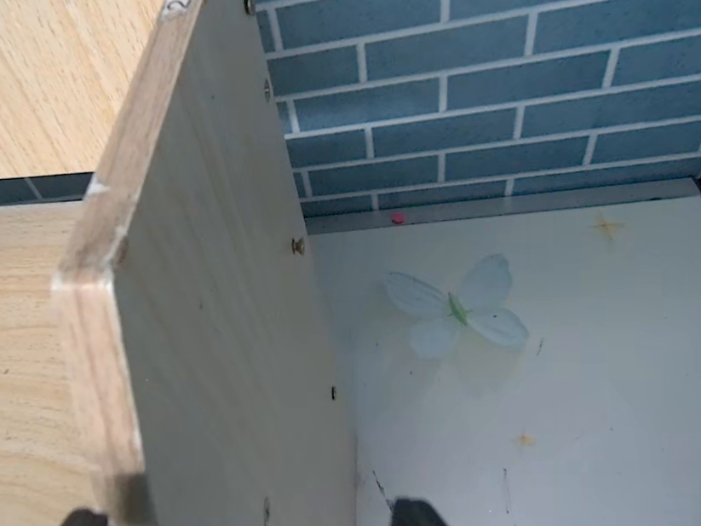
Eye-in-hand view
Estimate how far from the lens the spot at pixel (397, 82) is. Report lengths in m. Answer in a sentence.
Judging by eye, the spot at pixel (397, 82) is 0.48 m from the camera.
How much further away from here is the spot at pixel (610, 100) than the spot at pixel (169, 432), in m? Answer in a sentence.
Relative to the spot at pixel (169, 432), the spot at pixel (610, 100) is further back by 0.42 m.
Which one's nearer, the spot at pixel (506, 19) or the spot at pixel (493, 126)? Answer in a sentence.
In the comparison between the spot at pixel (506, 19) and the spot at pixel (493, 126), the closer to the camera is the spot at pixel (506, 19).
how far away is the spot at pixel (541, 216) from the camera in this shot
Report lengths in m. Answer in a sentence.
The scene depth at the spot at pixel (541, 216) is 0.56 m.
Please compute the straight-line distance between the spot at pixel (493, 126) and the spot at pixel (677, 32). Report lengths in m. Answer in a sentence.
The vector from the spot at pixel (493, 126) to the spot at pixel (677, 32) has a length of 0.14 m.
distance from camera to the spot at pixel (677, 32), in m? Answer in a sentence.
The camera is separated from the spot at pixel (677, 32) by 0.48 m.
